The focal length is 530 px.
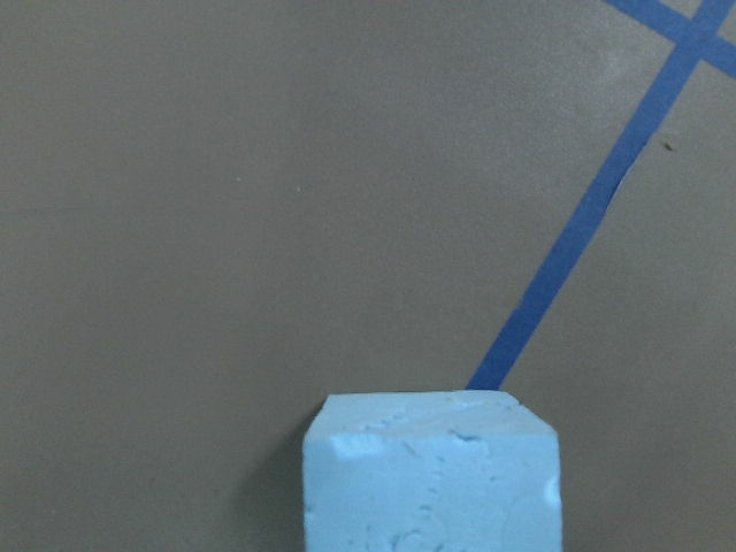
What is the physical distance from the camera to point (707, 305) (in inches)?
7.32

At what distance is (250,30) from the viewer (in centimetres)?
18.8

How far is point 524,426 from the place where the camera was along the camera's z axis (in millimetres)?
134

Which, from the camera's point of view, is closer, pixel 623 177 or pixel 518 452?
pixel 518 452

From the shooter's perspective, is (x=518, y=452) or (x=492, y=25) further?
(x=492, y=25)

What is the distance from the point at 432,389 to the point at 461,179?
0.074 meters

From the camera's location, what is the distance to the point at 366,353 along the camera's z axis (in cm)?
18.7

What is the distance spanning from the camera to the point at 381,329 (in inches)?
7.36

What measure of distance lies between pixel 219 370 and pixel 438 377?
0.078 metres

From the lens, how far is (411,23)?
18.8cm

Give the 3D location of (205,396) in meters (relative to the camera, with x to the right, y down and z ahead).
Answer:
(-0.058, 0.043, 0.187)

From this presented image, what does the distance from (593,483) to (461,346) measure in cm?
6.7

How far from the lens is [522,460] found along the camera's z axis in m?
0.124

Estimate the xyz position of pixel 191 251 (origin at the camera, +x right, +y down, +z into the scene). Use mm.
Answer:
(-63, -8, 188)

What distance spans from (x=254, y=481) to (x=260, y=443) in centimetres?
1.3

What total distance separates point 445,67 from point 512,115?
2.9 centimetres

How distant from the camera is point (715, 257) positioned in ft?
0.611

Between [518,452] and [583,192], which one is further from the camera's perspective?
[583,192]

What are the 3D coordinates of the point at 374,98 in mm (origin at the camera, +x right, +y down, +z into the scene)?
(2, -62, 188)

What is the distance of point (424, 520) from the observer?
0.124 meters

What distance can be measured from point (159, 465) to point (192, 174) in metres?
0.104
